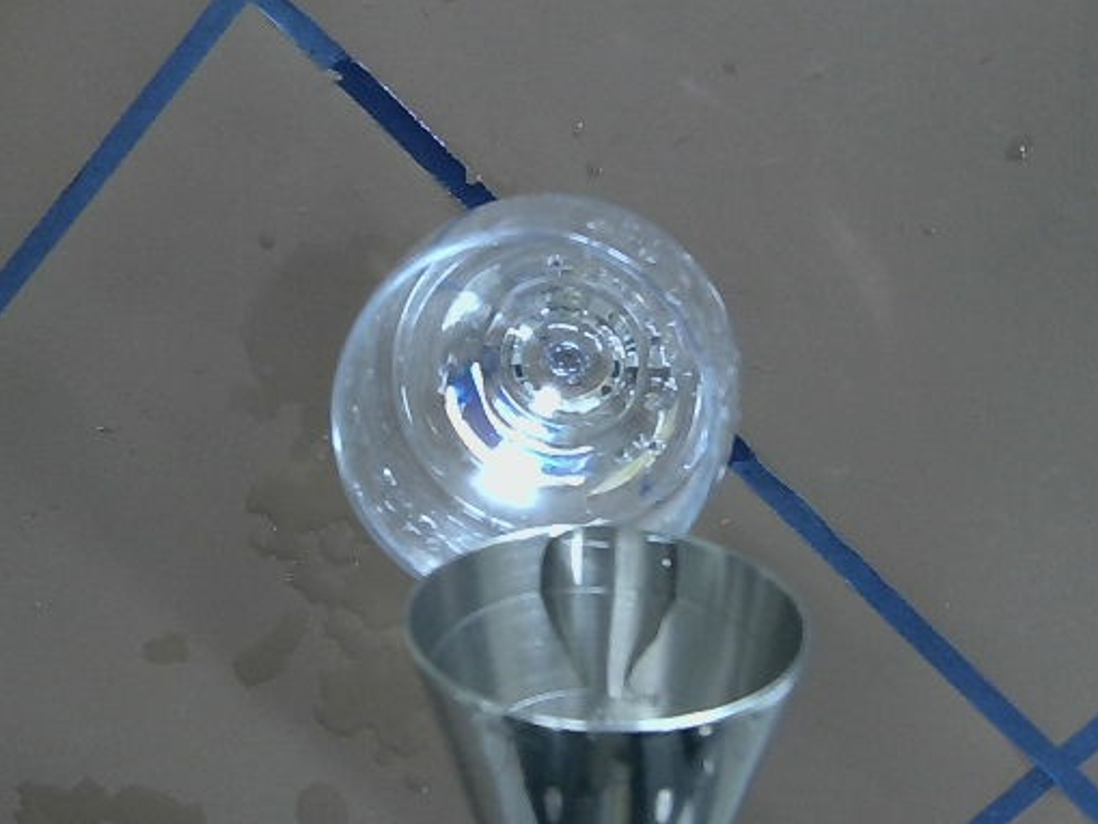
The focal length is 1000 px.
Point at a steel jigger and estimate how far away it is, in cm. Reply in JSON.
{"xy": [611, 669], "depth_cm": 20.2}
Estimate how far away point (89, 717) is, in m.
0.400
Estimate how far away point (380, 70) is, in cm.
34.5
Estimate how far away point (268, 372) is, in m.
0.367
